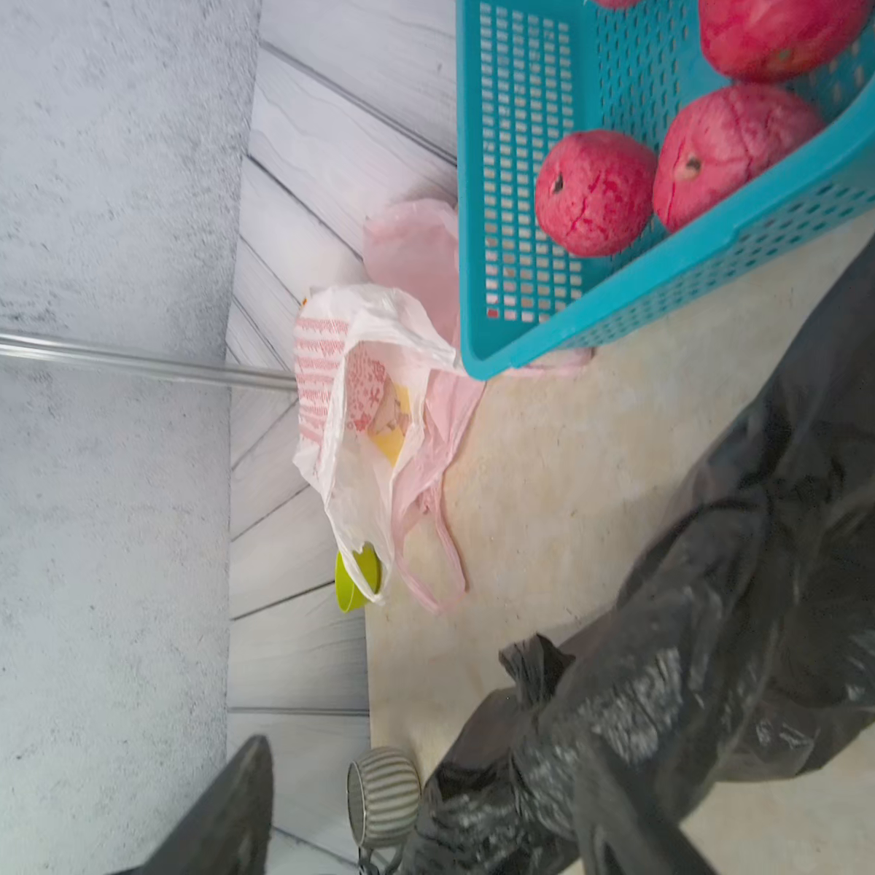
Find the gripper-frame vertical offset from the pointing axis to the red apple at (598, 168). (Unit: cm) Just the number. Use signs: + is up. 10
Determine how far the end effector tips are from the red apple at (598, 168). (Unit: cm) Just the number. 30
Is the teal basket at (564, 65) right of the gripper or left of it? right
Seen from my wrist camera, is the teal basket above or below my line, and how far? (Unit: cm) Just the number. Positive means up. 17
